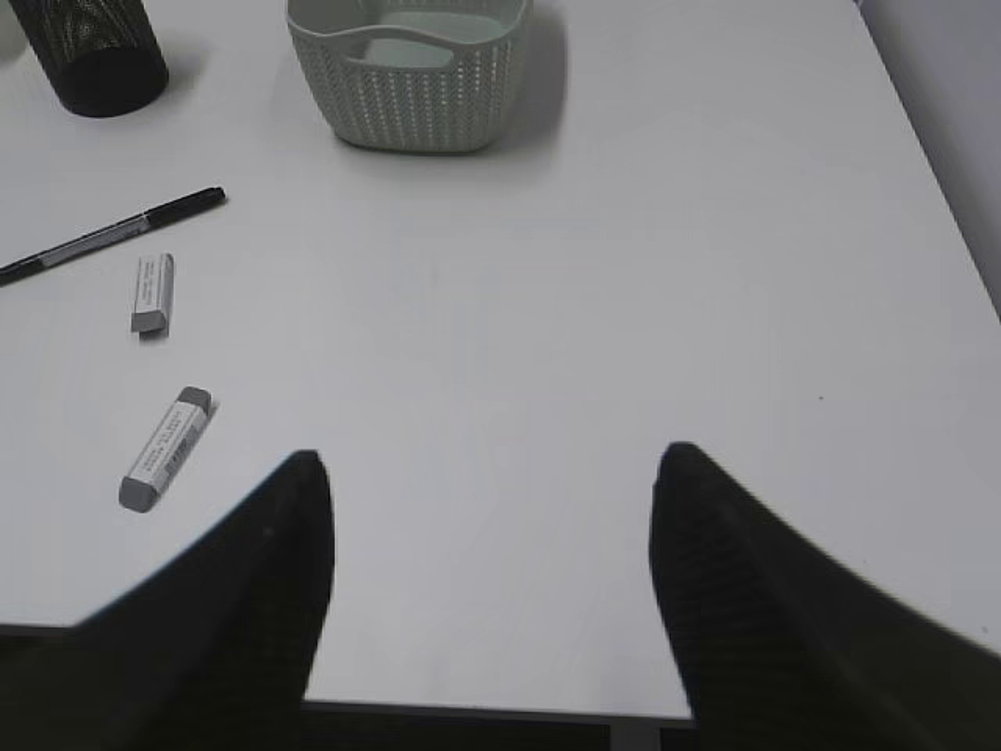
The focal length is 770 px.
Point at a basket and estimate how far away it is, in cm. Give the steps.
Location: (409, 96)
Edge pixels: (305, 77), (521, 77)
Size in the image = 521 - 305 = 216 px
Actual size: about 13.7 cm
Distance from the camera = focal length * actual size / size in the image = 770 * 13.7 / 216 = 48.8 cm
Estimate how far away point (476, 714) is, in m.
0.319
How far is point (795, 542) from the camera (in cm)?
9.0
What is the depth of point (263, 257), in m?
0.469
